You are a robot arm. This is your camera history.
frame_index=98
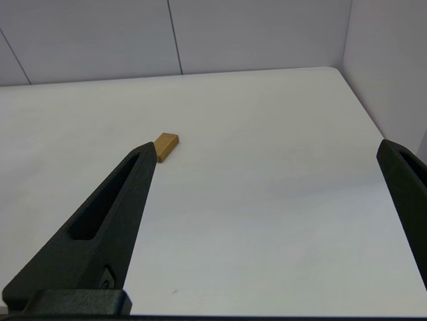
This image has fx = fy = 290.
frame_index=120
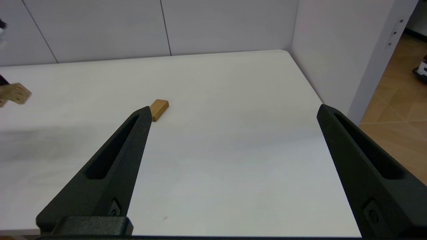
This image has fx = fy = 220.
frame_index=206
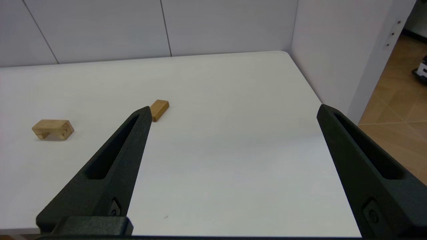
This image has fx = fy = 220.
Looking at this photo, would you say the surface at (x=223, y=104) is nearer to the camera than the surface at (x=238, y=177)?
No
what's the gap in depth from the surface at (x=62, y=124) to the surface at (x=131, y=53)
29.9 centimeters
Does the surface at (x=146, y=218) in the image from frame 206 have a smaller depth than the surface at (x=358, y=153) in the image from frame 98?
Yes
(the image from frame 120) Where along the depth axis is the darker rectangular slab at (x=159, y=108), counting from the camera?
44.4 centimeters
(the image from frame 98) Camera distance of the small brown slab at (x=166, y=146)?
45.3 centimeters
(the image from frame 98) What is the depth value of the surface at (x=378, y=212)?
31.4 centimeters
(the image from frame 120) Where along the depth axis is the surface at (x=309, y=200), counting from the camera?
27.8 centimeters
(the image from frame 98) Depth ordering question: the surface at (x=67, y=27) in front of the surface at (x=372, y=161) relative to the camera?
No
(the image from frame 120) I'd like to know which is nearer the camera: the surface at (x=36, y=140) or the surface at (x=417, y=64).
The surface at (x=36, y=140)
